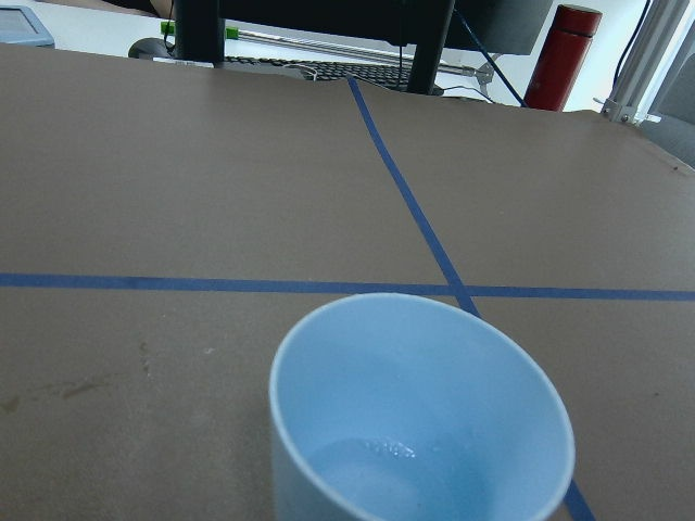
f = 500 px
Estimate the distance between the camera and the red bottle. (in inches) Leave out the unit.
28.3
